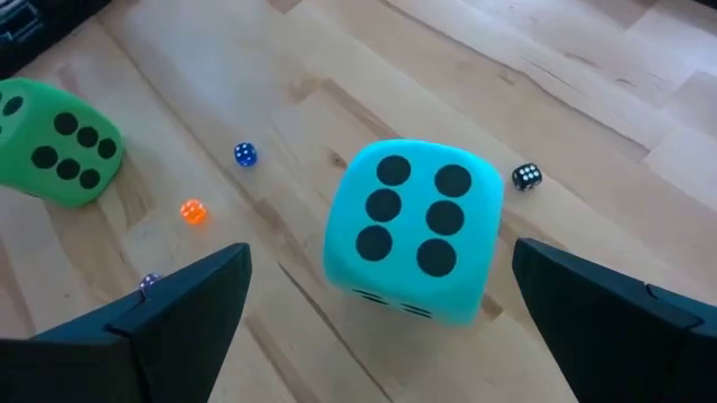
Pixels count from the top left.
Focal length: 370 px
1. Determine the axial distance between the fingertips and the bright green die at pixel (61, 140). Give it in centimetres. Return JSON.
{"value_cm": 17.5}
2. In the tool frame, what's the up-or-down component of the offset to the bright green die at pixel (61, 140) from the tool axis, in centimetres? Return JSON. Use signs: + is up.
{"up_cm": 0.2}
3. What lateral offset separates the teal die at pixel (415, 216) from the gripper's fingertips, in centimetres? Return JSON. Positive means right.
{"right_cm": 1.6}
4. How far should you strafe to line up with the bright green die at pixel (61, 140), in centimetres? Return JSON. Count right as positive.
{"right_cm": -23.4}
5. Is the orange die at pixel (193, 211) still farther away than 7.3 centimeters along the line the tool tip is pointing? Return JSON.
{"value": true}
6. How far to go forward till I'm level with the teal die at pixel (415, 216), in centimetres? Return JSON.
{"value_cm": 6.0}
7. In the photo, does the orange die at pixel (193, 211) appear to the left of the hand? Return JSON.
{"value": true}
